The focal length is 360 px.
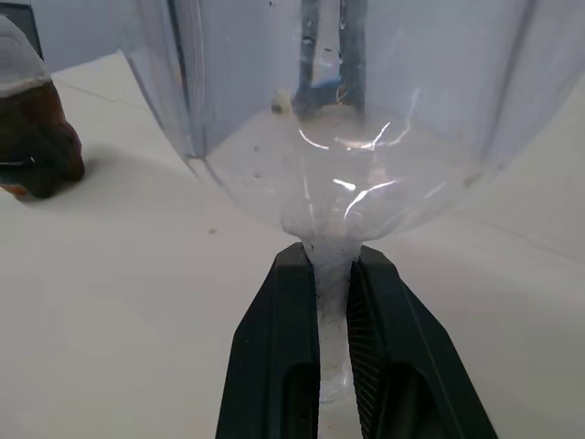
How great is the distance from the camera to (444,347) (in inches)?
2.51

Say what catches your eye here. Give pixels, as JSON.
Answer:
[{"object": "bowl", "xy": [338, 164]}]

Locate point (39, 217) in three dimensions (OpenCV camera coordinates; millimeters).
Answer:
(-173, -2, 252)

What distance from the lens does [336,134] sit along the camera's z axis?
0.082m

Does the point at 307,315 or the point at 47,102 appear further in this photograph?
the point at 47,102

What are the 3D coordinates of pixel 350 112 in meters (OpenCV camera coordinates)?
(0.015, -0.024, 0.082)

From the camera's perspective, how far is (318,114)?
83mm

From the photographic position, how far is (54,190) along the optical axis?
276mm

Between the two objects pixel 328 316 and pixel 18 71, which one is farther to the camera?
pixel 18 71

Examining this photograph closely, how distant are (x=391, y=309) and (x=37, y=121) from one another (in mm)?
263

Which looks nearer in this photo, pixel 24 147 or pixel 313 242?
pixel 313 242

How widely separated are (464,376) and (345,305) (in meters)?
0.030

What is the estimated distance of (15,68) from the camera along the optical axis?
0.219m

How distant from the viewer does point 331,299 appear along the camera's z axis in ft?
0.275

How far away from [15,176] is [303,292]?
9.97 inches

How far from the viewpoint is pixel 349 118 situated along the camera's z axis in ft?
0.270

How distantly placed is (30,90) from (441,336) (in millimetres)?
273

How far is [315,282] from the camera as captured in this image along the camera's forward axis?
0.082 m
